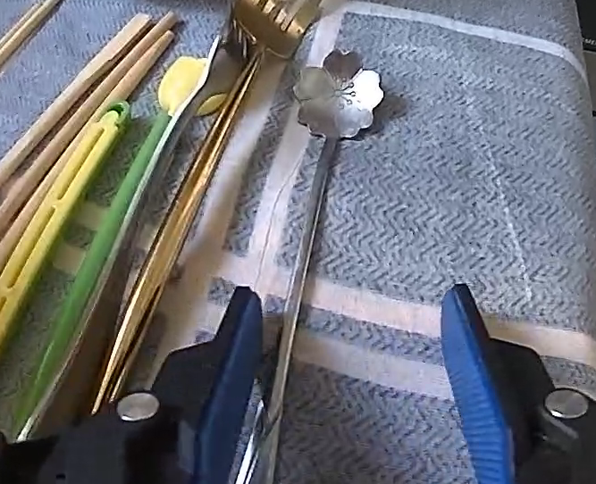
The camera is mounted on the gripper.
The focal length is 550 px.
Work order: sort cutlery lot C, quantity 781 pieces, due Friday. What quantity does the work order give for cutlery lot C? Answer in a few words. 781 pieces
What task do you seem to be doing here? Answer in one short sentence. You seem to be reaching to pick up a utensil from the cloth.
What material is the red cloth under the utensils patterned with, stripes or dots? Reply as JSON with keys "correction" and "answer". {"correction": "the cloth is grey, not red", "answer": "stripes"}
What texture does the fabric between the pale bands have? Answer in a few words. A zigzag, herringbone-like weave
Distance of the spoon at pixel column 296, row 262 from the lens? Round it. I'd say 6 inches.
